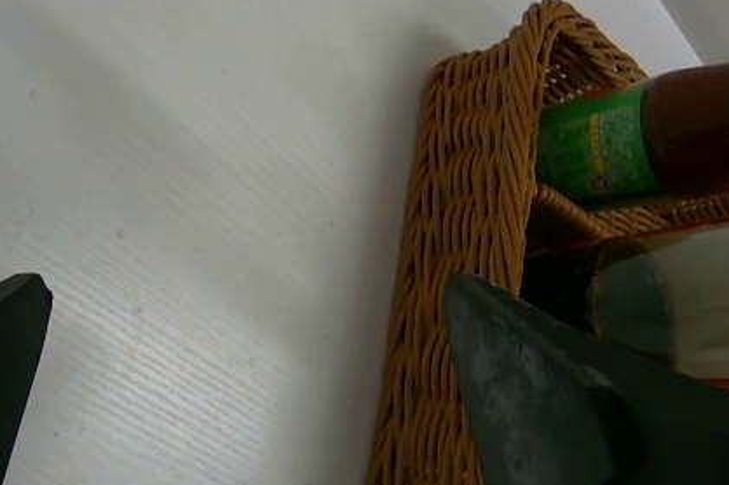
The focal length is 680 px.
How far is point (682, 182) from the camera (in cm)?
26.3
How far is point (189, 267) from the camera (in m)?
0.24
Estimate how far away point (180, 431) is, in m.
0.23
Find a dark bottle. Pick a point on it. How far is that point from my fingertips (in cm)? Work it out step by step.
Where the fingertips would meet: pixel (242, 289), depth ~ 14.9 cm
Dark bottle: pixel (724, 126), depth ~ 24.7 cm
Ahead = object depth - fingertip depth = 24.7 - 14.9 = 9.8 cm
Right of the fingertips ~ 17.3 cm
Down from the fingertips ~ -4.9 cm
Total distance = sqrt(ahead**2 + right**2 + down**2) = sqrt(9.8**2 + 17.3**2 + (-4.9)**2) = 20.5 cm
